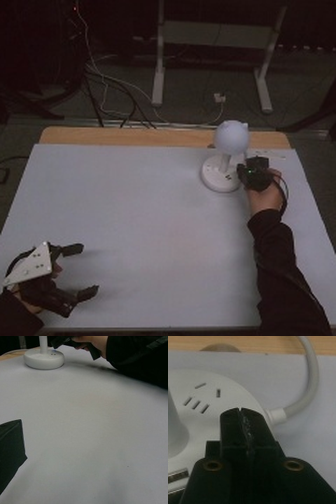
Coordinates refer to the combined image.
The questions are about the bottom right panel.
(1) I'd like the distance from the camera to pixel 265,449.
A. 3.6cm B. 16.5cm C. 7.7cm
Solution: C.
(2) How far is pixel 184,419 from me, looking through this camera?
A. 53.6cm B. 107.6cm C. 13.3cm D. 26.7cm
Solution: C.
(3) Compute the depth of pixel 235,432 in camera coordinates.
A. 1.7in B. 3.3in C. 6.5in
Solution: B.
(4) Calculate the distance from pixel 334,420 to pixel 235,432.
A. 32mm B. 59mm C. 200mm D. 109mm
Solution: D.
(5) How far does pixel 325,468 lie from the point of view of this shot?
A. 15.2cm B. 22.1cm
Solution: A.
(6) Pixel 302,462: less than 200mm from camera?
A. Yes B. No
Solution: A.
